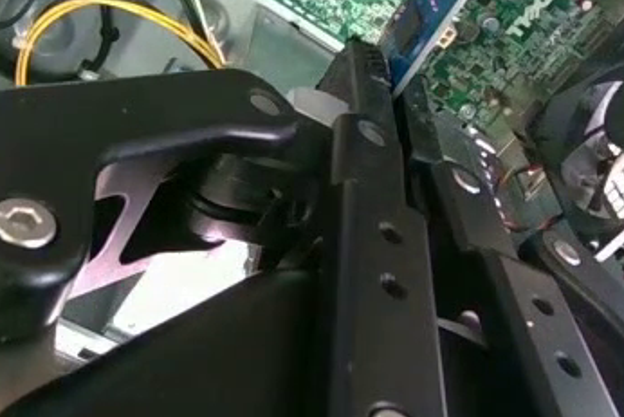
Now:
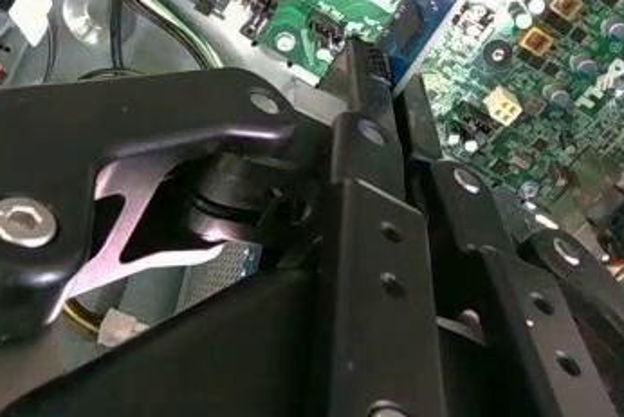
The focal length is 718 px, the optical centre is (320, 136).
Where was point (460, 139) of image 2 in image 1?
hidden
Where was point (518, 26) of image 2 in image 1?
out of view
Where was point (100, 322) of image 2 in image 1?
hidden
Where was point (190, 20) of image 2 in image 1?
out of view
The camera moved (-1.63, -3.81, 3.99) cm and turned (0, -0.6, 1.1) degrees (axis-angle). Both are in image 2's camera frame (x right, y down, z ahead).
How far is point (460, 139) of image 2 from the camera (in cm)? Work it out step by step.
Match in image 1: hidden, so can't triangulate
Depth: about 31.3 cm
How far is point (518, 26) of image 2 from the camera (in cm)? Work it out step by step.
Match in image 1: out of view, so can't triangulate
Depth: about 28.1 cm
